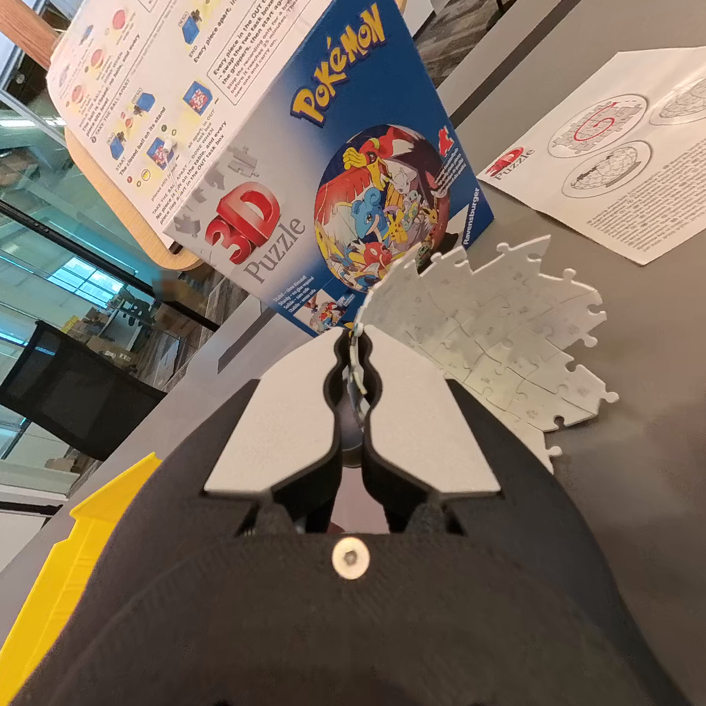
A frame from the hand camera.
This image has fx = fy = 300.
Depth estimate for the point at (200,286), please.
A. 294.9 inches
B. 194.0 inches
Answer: B
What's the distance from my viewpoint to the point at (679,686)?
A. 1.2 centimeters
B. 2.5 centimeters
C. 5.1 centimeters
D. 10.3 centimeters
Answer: D
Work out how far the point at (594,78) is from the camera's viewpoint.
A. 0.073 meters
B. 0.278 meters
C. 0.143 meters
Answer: B
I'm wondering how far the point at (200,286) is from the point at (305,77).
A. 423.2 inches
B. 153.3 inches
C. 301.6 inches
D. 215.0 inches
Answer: D
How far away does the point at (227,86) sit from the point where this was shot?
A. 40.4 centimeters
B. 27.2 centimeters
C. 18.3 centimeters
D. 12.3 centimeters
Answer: B
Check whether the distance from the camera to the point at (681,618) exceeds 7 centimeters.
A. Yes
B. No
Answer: A
